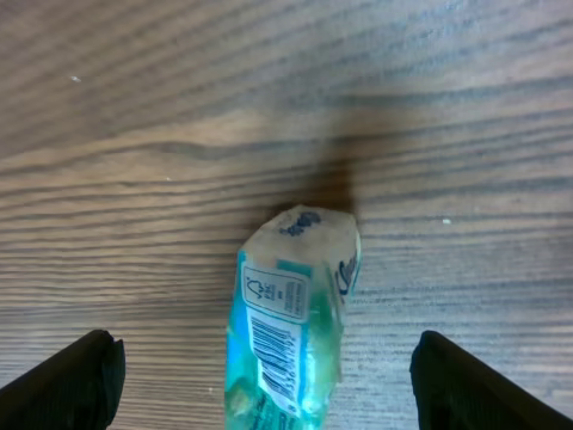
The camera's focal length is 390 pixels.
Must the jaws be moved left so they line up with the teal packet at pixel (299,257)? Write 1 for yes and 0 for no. 0
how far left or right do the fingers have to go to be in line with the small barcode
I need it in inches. right: 0.2 inches
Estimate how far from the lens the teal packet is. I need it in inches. 4.1 inches
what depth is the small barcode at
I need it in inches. 4.2 inches
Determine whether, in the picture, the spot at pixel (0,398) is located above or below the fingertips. below
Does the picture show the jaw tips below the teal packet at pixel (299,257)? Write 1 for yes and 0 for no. 1
